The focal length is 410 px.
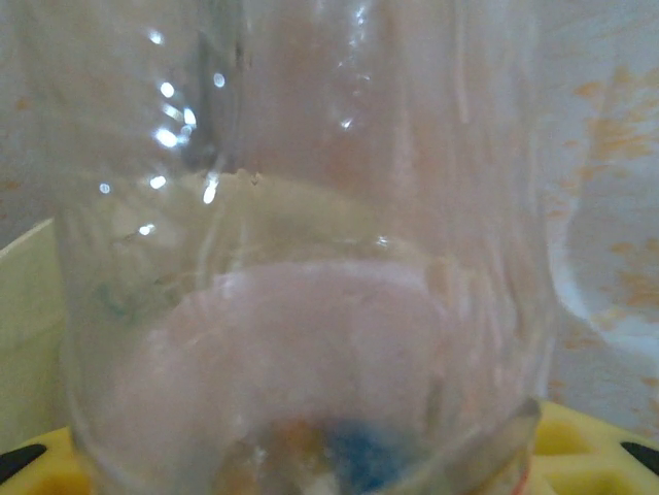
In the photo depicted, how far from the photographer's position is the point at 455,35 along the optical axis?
235 millimetres

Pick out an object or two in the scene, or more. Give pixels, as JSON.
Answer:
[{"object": "clear held bottle", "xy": [310, 259]}]

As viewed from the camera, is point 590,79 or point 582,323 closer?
point 590,79

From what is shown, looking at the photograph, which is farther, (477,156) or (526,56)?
(477,156)

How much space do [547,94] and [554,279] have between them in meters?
0.118

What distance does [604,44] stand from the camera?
0.652ft

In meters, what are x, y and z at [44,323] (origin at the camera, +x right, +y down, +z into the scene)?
(-0.144, 0.038, 0.206)

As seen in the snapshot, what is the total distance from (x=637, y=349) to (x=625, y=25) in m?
0.188

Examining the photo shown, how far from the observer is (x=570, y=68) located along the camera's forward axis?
21.1 cm

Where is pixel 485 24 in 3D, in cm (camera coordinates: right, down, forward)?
(9.0, -12.5, 22.5)

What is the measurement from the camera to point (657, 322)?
0.238 metres

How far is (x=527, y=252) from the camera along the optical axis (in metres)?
0.267

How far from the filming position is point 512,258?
27.0 cm

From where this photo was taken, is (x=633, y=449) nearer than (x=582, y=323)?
Yes

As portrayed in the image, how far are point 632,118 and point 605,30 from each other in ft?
0.148

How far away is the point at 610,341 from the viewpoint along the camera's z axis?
0.855ft

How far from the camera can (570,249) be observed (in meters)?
0.250

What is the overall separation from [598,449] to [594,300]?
0.769 feet
